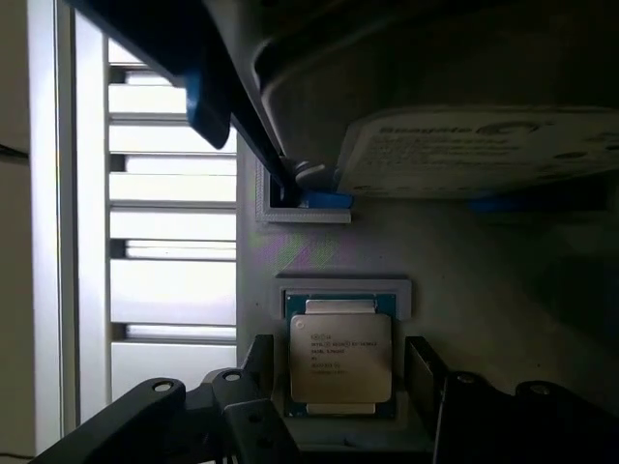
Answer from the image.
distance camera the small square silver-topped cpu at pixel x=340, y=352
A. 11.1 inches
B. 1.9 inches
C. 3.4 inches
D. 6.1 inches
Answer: D.
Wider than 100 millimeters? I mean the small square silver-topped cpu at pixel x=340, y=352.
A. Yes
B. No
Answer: B.
